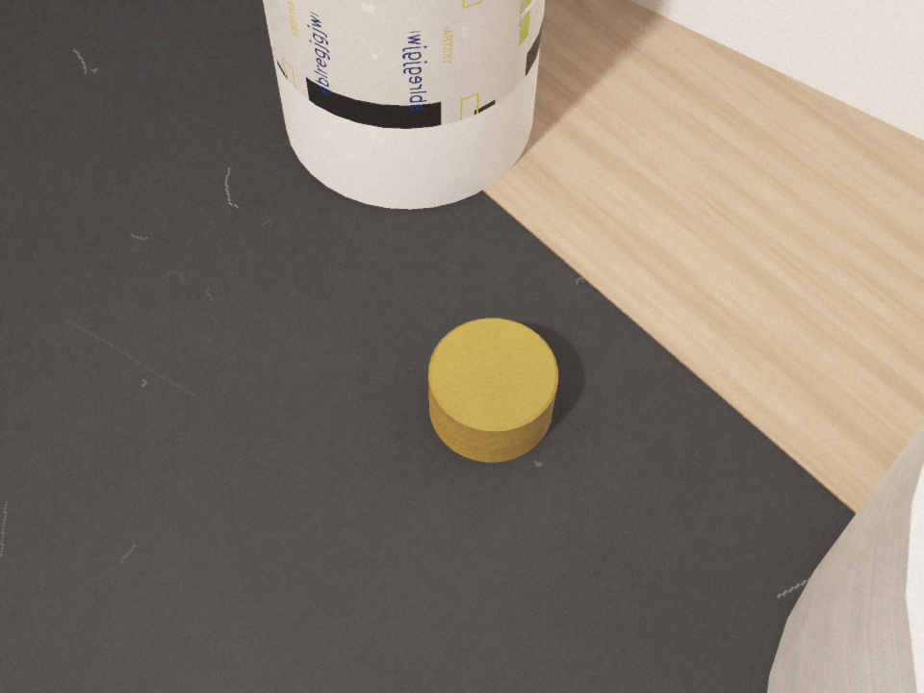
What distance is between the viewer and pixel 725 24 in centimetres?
41.2

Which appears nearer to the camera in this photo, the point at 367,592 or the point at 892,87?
the point at 367,592

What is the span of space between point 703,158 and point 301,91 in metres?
0.14

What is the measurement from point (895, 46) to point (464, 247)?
0.522 feet

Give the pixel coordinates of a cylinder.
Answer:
[492,389]

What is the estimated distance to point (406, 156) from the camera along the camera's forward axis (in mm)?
355

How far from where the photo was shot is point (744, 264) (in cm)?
36.9

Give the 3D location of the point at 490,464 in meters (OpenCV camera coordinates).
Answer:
(0.008, 0.035, 0.332)

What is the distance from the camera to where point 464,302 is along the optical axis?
0.36m

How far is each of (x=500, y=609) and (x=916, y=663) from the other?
0.459ft

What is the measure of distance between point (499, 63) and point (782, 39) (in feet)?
0.41

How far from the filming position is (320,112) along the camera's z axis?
1.147 ft

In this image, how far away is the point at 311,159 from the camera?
1.238 ft

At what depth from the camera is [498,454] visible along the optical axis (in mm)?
327

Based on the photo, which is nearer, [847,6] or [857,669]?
[857,669]

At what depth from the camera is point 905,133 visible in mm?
399

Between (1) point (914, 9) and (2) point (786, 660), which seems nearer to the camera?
(2) point (786, 660)

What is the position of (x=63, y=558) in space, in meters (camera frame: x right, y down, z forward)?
(-0.112, 0.059, 0.315)
